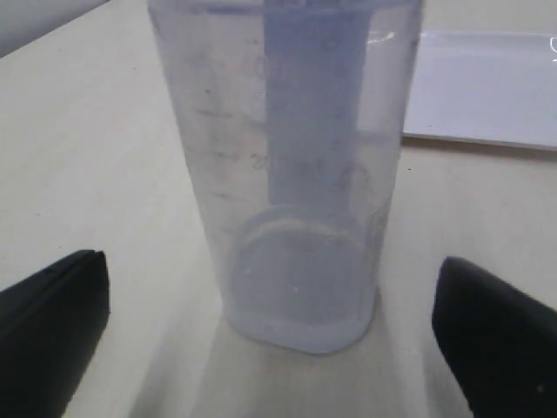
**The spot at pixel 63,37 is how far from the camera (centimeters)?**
49.5 centimeters

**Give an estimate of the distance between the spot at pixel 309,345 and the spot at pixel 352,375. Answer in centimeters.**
1.8 centimeters

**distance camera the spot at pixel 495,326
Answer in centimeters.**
8.5 centimeters

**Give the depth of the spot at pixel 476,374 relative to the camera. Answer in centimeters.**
9.1 centimeters

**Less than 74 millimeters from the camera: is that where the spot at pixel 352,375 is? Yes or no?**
No

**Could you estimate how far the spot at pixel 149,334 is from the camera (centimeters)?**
17.4 centimeters

